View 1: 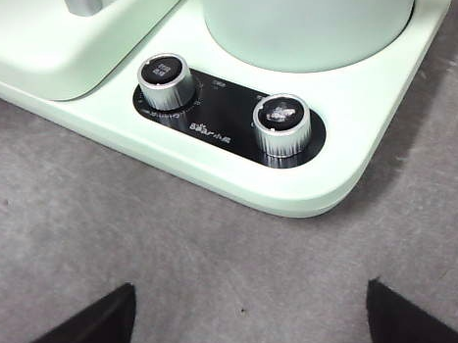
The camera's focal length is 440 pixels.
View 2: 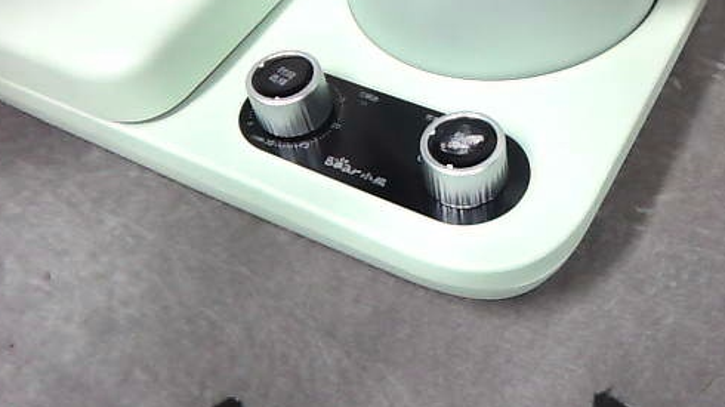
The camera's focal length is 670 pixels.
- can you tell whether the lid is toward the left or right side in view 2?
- Left
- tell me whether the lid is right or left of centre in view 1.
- Left
